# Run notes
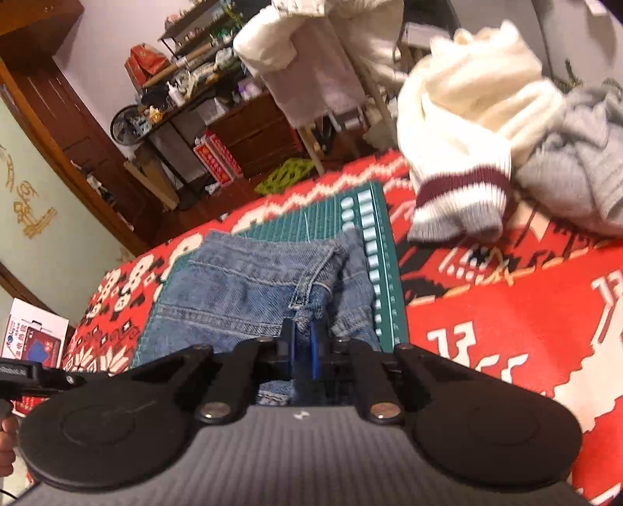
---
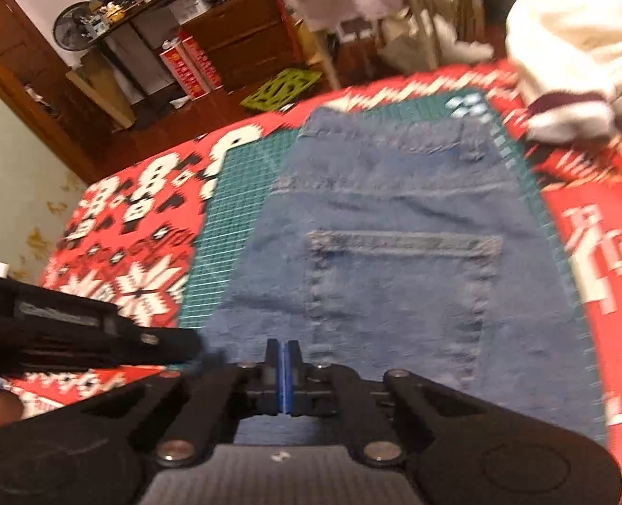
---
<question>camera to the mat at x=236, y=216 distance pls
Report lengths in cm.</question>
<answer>approx. 32.2 cm</answer>
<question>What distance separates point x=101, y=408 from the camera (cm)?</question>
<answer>approx. 6.2 cm</answer>
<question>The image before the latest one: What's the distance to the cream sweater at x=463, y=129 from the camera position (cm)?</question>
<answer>approx. 15.9 cm</answer>
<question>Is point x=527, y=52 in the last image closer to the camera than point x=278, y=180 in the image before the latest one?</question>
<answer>yes</answer>
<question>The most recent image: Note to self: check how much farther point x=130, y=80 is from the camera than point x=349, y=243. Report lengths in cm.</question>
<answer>approx. 167.9 cm</answer>
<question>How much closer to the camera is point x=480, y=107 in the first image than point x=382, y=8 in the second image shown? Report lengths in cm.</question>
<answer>61.0 cm</answer>
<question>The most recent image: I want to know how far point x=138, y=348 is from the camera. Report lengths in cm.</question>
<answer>approx. 14.7 cm</answer>
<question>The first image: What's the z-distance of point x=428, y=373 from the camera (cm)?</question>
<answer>approx. 6.8 cm</answer>
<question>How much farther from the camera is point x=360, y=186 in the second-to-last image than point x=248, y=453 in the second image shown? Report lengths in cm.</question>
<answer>23.3 cm</answer>
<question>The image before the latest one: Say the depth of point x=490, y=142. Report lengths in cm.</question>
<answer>approx. 14.4 cm</answer>
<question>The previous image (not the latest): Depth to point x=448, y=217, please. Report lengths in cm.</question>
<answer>approx. 16.6 cm</answer>
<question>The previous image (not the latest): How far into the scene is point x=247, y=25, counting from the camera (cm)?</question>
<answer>approx. 63.6 cm</answer>
